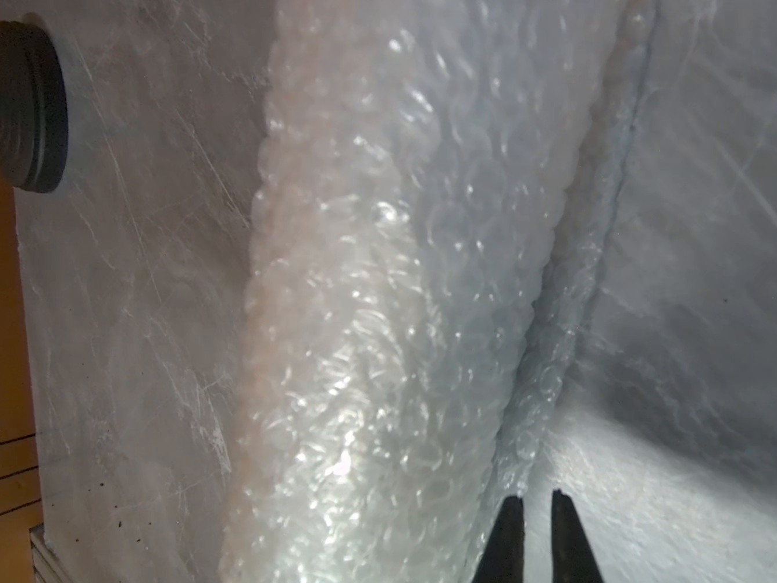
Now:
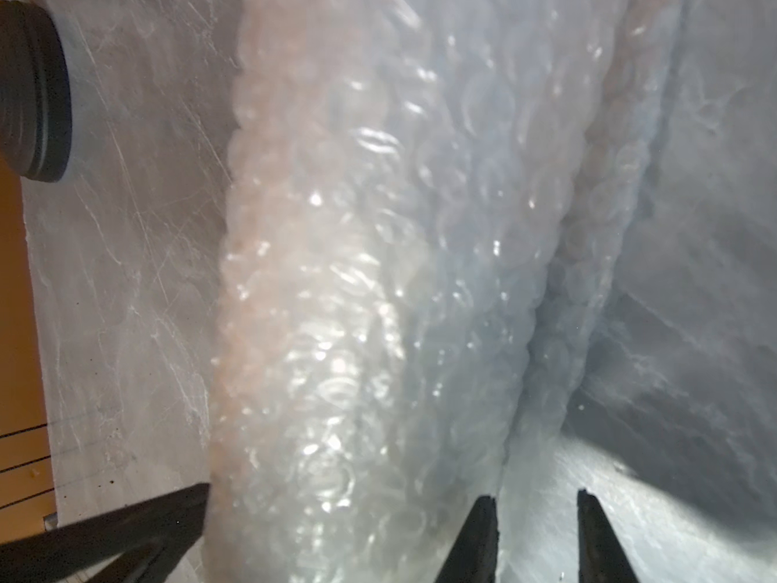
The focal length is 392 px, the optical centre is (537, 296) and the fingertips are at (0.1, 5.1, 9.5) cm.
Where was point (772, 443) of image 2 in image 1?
[691, 387]
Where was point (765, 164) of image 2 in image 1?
[675, 152]
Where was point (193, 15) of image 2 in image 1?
[188, 34]
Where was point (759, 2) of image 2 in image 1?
[665, 20]
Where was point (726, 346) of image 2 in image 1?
[652, 307]
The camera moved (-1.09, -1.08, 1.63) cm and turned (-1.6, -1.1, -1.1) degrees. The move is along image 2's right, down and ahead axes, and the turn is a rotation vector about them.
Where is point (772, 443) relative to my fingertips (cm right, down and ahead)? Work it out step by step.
Same point in image 1: (691, 387)
Lens distortion: small
With the camera's turn undone = (691, 387) rotated by (1.6, 1.1, 1.1) degrees = (697, 379)
Parallax in x = 697 - 772 = -75 px
Pixels from centre = 697 - 537 = 160 px
Depth = (focal length · move right - pixels from centre · move ahead) / parallax = (392 · (-1.09) - 160 · 1.63) / (-75) = (-427.28 - 260.8) / (-75) = -688.08 / (-75) = 9.2 cm
Right of the camera ≈ 5.5 cm
Down from the camera ≈ 3.2 cm
From the fingertips = (right, down, depth) - fingertips = (5.5, 3.2, 9.2) - (0.1, 5.1, 9.5) = (5.4, -1.9, -0.3) cm
Is that point where the fingertips would close? no
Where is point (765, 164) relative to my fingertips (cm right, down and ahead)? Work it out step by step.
Same point in image 1: (675, 152)
Lens distortion: small
With the camera's turn undone = (675, 152) rotated by (1.6, 1.1, 1.1) degrees = (688, 141)
Parallax in x = 688 - 765 = -77 px
Pixels from centre = 688 - 537 = 151 px
Depth = (focal length · move right - pixels from centre · move ahead) / parallax = (392 · (-1.09) - 151 · 1.63) / (-77) = (-427.28 - 246.13) / (-77) = -673.41 / (-77) = 8.7 cm
Right of the camera ≈ 5.1 cm
Down from the camera ≈ -2.7 cm
From the fingertips = (right, down, depth) - fingertips = (5.1, -2.7, 8.7) - (0.1, 5.1, 9.5) = (5.0, -7.8, -0.8) cm
Is that point where the fingertips would close? no
